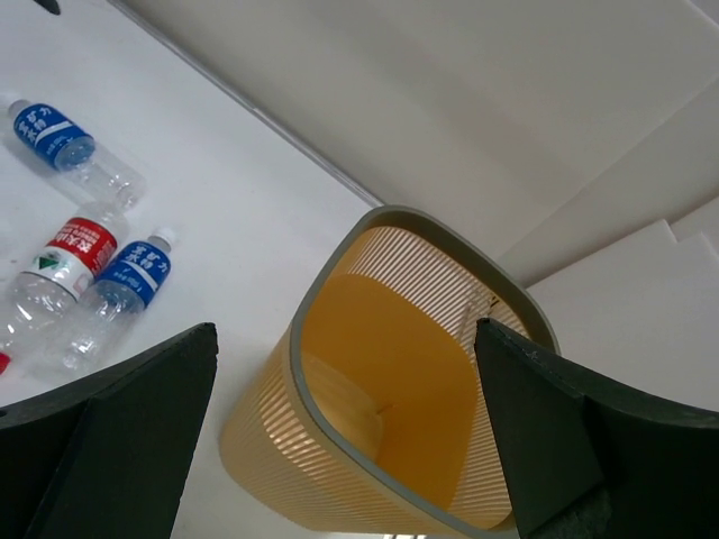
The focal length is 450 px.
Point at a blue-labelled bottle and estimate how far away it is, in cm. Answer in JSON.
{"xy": [93, 328], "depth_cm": 51.6}
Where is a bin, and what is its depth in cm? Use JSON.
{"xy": [357, 432], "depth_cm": 60.9}
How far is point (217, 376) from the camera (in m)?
0.565
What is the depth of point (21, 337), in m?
0.483
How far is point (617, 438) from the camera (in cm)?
6.6
